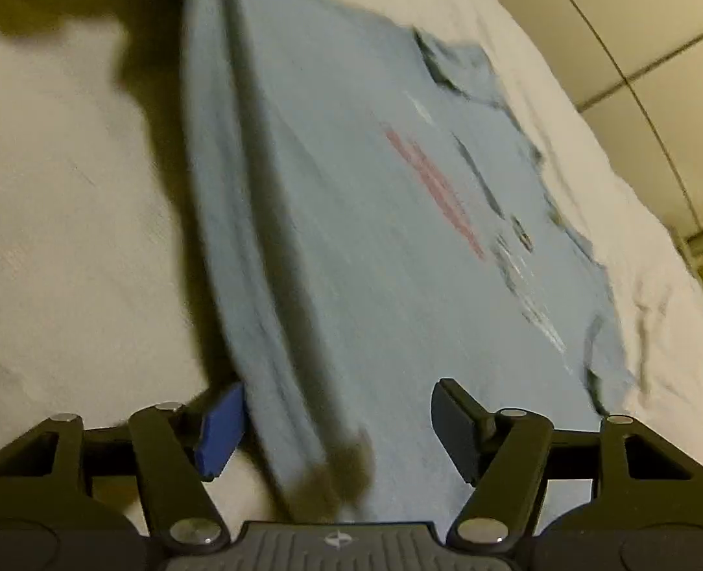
Input: How far away from the viewer does the spot at pixel (13, 405) sit, in millimetres? Reply in plain English.
Output: The estimated depth of the spot at pixel (13, 405) from the camera is 103 mm.
Input: Tell which is farther away: the spot at pixel (93, 188) or the spot at pixel (169, 51). Reply in plain English.
Output: Checking the spot at pixel (93, 188) against the spot at pixel (169, 51), the farther from the camera turns out to be the spot at pixel (169, 51).
Input: What's the range from the camera to the spot at pixel (43, 94), in millimetres? Reply in plain English.
Output: The camera sees the spot at pixel (43, 94) at a depth of 142 mm.
Input: i need the depth for the spot at pixel (622, 81)
Answer in millimetres. Reply in plain English.
Output: The distance from the camera to the spot at pixel (622, 81) is 1677 mm.
Input: How much farther from the camera is the spot at pixel (517, 447) than the spot at pixel (194, 549), in millimetres? Reply in plain English.
Output: With the spot at pixel (194, 549) set to zero depth, the spot at pixel (517, 447) sits at 28 mm.
